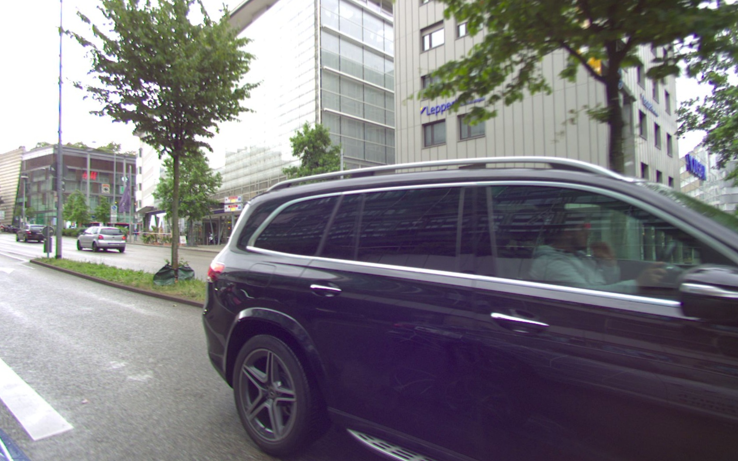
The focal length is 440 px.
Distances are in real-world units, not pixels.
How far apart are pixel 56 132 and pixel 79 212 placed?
48591mm

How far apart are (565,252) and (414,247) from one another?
1264 mm

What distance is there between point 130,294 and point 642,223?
9616mm

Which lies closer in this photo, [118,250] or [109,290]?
[109,290]

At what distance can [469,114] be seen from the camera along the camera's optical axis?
5437mm

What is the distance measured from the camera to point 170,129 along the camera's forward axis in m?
10.0

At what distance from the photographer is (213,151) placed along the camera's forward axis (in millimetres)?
10496

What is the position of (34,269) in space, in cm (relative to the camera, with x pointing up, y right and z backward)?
(-125, -1091, -1358)

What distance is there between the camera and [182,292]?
341 inches

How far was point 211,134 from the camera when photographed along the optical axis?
10966 mm

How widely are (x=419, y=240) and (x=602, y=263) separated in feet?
4.70

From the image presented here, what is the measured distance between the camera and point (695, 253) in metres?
1.68

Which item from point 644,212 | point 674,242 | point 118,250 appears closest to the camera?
point 674,242

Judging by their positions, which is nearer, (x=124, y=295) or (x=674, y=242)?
(x=674, y=242)

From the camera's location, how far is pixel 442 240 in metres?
2.23

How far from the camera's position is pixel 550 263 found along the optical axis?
2706 mm

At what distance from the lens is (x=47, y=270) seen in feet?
43.8

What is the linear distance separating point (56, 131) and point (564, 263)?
18.2 metres

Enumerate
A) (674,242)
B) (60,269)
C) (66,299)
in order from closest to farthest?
(674,242) < (66,299) < (60,269)

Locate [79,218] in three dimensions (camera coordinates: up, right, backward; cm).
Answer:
(157, -3914, -5659)

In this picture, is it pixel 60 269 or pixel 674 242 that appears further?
pixel 60 269

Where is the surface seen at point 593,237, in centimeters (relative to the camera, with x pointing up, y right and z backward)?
(-4, 144, -288)

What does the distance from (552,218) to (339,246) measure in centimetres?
140
